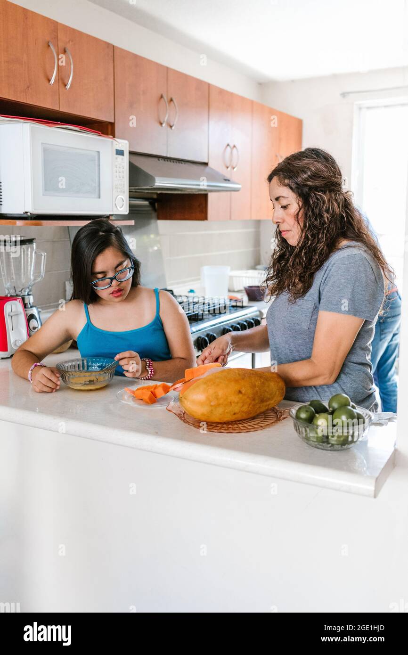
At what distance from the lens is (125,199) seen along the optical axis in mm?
2643

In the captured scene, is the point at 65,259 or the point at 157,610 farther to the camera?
the point at 65,259

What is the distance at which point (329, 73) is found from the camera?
445 centimetres

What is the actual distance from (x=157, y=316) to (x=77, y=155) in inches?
31.8

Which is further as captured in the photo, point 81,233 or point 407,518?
point 81,233

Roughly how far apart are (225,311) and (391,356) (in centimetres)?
98

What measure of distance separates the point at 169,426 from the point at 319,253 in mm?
589

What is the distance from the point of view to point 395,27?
3.28 meters

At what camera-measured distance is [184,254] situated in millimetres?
4074

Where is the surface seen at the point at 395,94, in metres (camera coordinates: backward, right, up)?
(-4.36, 1.42, 1.73)

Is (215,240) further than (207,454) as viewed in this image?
Yes

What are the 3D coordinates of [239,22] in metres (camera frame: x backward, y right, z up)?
(-3.24, 0.19, 1.69)

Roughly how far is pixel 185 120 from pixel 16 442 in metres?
2.18

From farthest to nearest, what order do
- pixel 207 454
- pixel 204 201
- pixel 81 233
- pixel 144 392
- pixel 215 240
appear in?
pixel 215 240
pixel 204 201
pixel 81 233
pixel 144 392
pixel 207 454

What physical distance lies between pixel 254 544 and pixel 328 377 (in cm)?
44

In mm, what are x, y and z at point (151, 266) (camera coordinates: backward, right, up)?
(-3623, -322, 374)

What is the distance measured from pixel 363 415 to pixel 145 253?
2576 mm

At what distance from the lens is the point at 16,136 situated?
2.12m

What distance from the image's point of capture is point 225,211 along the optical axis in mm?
3771

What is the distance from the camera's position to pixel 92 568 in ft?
5.24

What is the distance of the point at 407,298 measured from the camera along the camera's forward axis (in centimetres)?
124

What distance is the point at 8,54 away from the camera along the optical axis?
6.79ft

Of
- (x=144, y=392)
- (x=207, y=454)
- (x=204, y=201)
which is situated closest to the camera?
(x=207, y=454)
